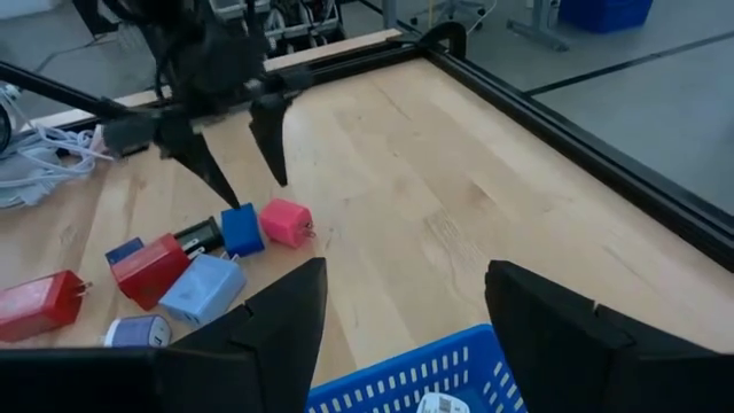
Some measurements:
Compared with the jaws, is the small red plug block near (39, 303) on the left or the right? Answer in JSON. -> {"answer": "left"}
Tell me whether the small red plug block near (39, 303) is above or below the gripper axis in the wrist view, and how far. I need it in metres. Answer in JSON. Positive means down. -> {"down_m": 0.135}
